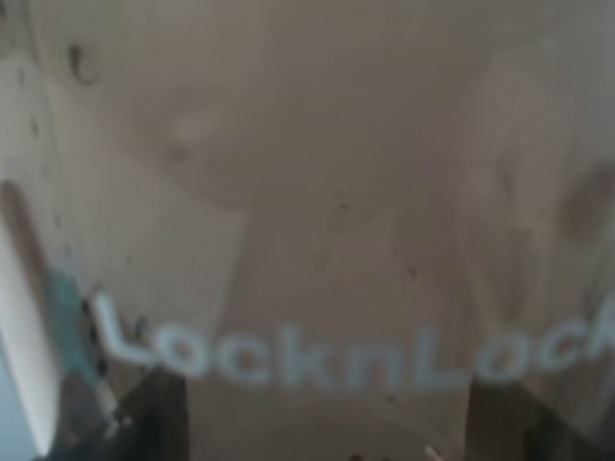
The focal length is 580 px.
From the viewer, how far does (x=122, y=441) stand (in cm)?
8.9

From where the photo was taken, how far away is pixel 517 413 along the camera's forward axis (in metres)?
0.095

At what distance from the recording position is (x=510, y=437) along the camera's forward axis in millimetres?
99

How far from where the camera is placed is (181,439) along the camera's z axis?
4.43 inches

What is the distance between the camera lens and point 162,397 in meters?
0.101

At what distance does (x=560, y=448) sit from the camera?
0.287 feet

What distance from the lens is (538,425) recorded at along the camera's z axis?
0.097m

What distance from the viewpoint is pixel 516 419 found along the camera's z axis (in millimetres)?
94

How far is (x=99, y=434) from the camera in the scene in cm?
8.9
